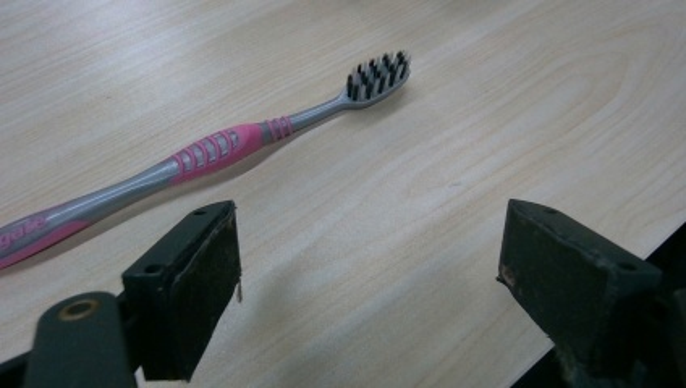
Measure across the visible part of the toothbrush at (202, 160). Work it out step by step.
Actual span ~ 1.3 cm
Endpoints: (194, 142), (208, 173)
Span in the image = sqrt((208 - 194)**2 + (173 - 142)**2) = 34 px
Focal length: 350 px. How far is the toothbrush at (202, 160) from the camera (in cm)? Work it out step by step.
Depth = focal length * actual span / span in the image = 350 * 1.3 / 34 = 13.4 cm
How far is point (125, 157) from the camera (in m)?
0.144
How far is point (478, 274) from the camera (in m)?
0.117
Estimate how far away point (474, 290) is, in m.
0.115
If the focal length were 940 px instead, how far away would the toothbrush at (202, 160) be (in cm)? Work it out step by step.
Depth = focal length * actual span / span in the image = 940 * 1.3 / 34 = 35.9 cm
